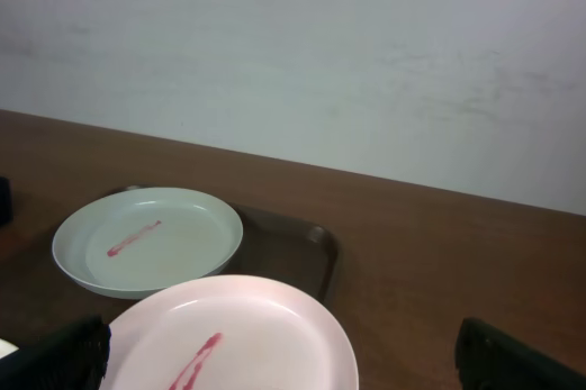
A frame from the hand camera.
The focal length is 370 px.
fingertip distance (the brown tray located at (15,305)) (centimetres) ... 32
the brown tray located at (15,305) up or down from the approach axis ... down
